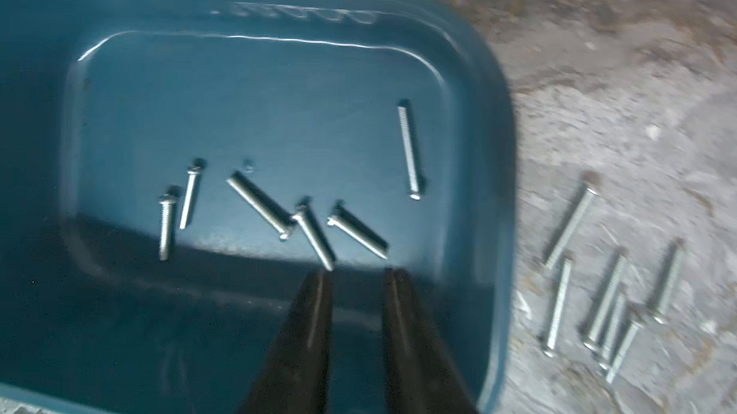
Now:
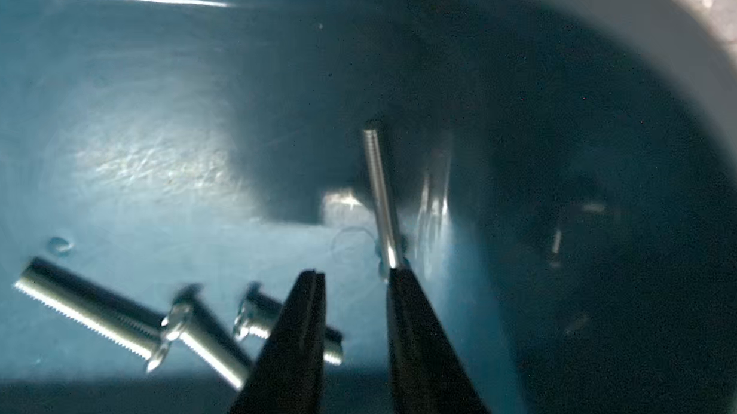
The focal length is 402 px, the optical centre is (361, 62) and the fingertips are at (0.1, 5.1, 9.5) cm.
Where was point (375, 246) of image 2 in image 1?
[406, 181]
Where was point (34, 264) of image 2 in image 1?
[235, 174]
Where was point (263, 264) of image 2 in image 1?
[344, 187]
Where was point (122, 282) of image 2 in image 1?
[273, 191]
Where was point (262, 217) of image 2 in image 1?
[346, 158]
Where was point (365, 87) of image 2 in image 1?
[399, 87]
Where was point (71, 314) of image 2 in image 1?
[249, 201]
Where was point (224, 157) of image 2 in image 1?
[328, 122]
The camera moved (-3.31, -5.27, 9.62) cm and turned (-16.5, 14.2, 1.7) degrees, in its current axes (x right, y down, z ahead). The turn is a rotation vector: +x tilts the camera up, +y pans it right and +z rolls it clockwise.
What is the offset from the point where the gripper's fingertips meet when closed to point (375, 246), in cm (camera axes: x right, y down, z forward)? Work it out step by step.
In image 1: (406, 181)
Lens distortion: small
With the camera's turn undone = (406, 181) rotated by (16.5, -14.2, -1.7) degrees = (307, 62)
Shift in y = 62 - 246 = -184 px
Pixels from centre = 62 - 62 = 0 px
Depth = (focal length * move down - pixels from centre * move ahead) / shift = (402 * (-5.27) - 0 * 9.62) / (-184) = (-2118.54 - 0) / (-184) = -2118.54 / (-184) = 11.5 cm
Right of the camera: about 0.4 cm
Down from the camera: about 4.9 cm
Offset = (right, down, depth) - fingertips = (0.4, 4.9, 11.5) - (0.1, 5.1, 9.5) = (0.3, -0.2, 2.0) cm
Between the fingers? no
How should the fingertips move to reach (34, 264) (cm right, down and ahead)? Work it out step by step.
In image 1: (235, 174)
Lens distortion: small
With the camera's turn undone = (235, 174) rotated by (16.5, -14.2, -1.7) degrees = (123, 66)
Shift in y = 66 - 264 = -198 px
Pixels from centre = 66 - 62 = 4 px
Depth = (focal length * move down - pixels from centre * move ahead) / shift = (402 * (-5.27) - 4 * 9.62) / (-198) = (-2118.54 - 38.48) / (-198) = -2157.02 / (-198) = 10.9 cm
Right of the camera: about -8.9 cm
Down from the camera: about 5.1 cm
Offset = (right, down, depth) - fingertips = (-8.9, 5.1, 10.9) - (0.1, 5.1, 9.5) = (-9.0, 0.0, 1.4) cm
Between the fingers? no
